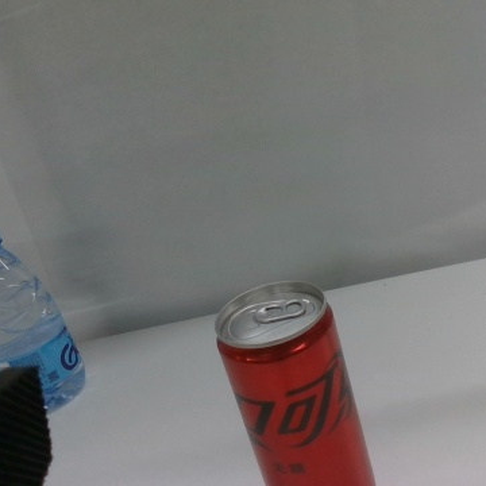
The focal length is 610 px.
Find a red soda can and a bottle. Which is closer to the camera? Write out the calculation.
Red soda can: pixel (277, 338), depth ≈ 25.9 cm
Bottle: pixel (23, 331), depth ≈ 50.8 cm
Compare the depths: 25.9 < 50.8
Answer: red soda can
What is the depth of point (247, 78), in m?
0.543
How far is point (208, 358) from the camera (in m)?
0.550
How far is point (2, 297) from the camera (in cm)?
50.1
